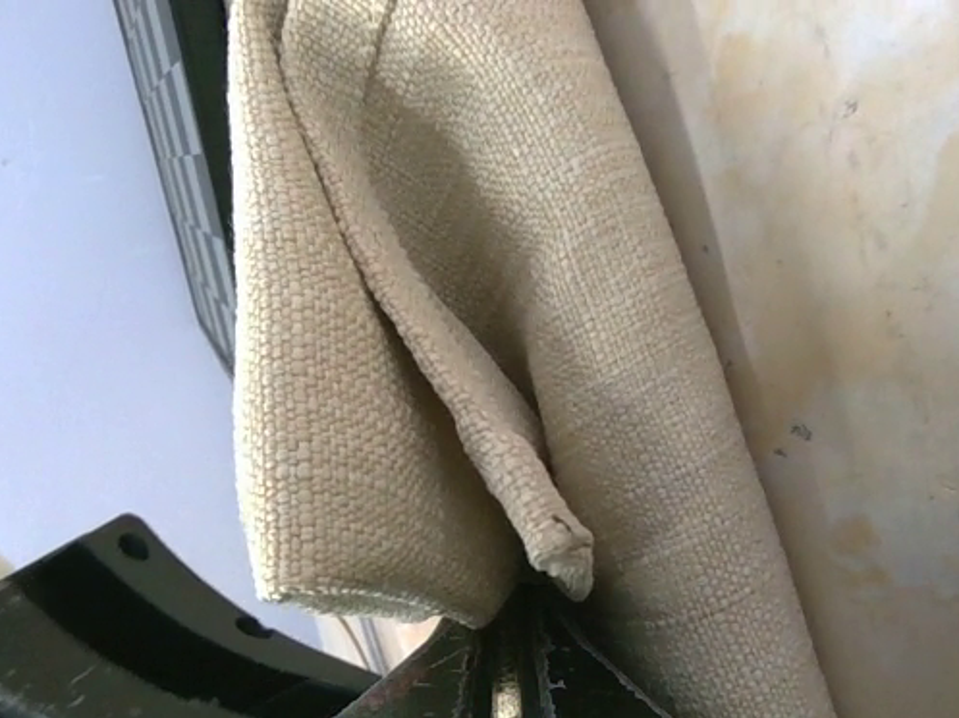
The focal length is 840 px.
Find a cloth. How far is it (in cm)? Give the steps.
Location: (487, 429)
Edges: (237, 384), (721, 376)
Size in pixels = √((721 - 237)² + (384 - 376)²) = 484 px
Real size ≈ 5.8 cm
Distance = focal length · real size / size in pixels = 840 · 5.8 / 484 = 10.1 cm
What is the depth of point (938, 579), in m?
0.08
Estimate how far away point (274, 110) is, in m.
0.10
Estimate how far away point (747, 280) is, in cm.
9.6
